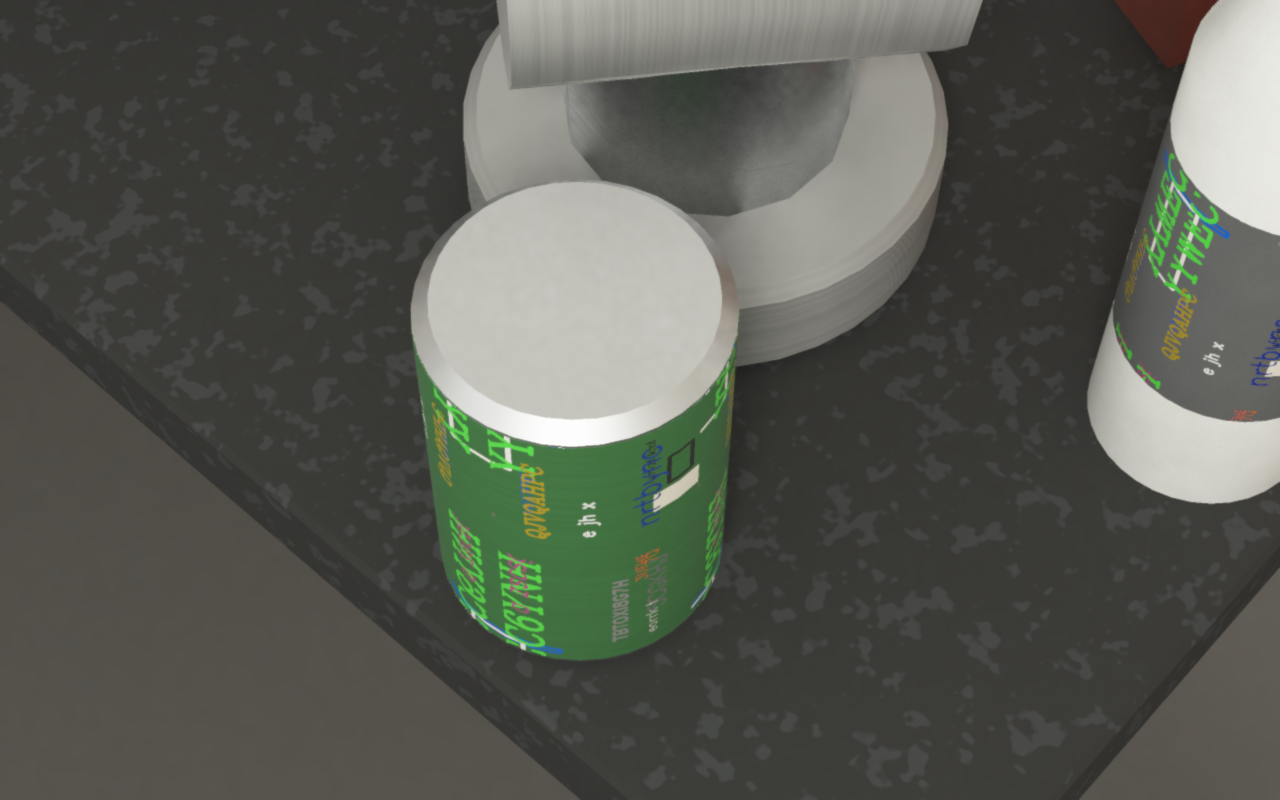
Operator: Do you know how wide the can is, in m?
Robot: 0.071 meters
Operator: camera to the can distance pls
Use m.
Robot: 0.495 meters
